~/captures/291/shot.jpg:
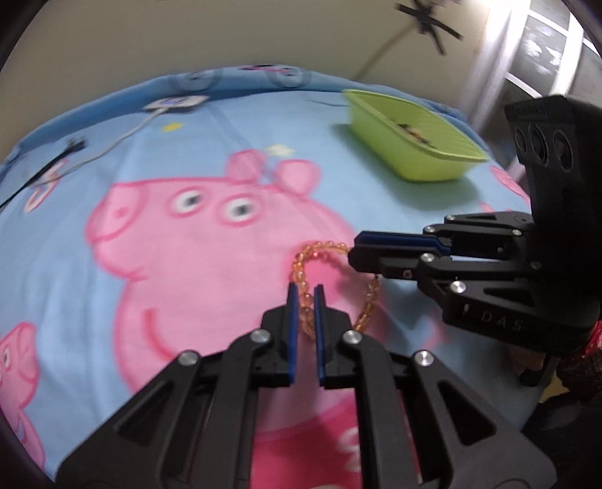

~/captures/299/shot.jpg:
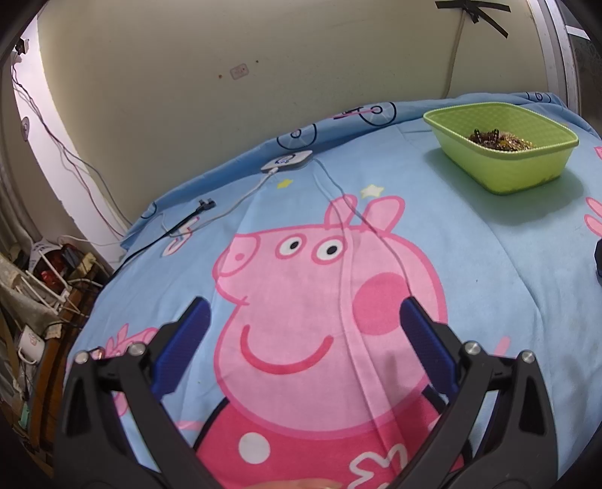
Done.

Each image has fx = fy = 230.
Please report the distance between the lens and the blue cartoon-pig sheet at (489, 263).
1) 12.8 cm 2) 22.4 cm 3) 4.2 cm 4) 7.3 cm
1
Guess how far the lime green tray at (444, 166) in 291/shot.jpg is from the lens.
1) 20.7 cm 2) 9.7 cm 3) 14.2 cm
1
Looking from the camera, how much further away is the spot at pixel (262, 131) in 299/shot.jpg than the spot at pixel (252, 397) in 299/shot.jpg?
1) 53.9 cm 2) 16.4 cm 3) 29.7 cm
3
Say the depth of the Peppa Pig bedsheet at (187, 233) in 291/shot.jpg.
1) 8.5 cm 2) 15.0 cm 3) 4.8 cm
2
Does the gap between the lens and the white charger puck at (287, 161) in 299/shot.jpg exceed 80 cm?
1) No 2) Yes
1
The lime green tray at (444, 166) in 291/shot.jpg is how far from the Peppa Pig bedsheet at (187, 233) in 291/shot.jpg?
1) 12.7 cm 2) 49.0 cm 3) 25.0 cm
3
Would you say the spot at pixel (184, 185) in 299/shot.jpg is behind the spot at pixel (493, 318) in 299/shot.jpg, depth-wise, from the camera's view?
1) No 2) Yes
2
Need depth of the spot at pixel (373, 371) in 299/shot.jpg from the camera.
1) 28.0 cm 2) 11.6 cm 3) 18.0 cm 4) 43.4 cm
2
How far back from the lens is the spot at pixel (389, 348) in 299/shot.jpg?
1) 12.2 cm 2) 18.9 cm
1
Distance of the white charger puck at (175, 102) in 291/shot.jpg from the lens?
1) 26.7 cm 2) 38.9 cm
1
